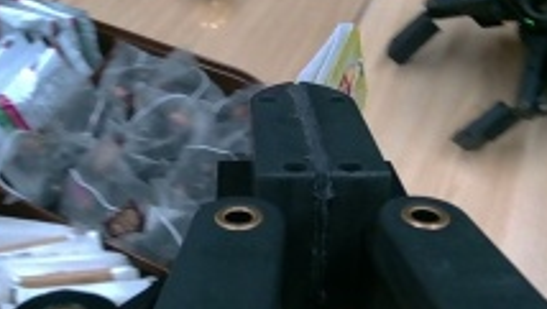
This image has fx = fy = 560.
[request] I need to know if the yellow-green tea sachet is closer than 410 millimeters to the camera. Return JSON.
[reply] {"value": true}
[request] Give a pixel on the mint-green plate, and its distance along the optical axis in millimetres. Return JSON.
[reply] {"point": null, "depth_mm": null}
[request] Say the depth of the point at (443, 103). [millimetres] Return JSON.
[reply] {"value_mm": 404}
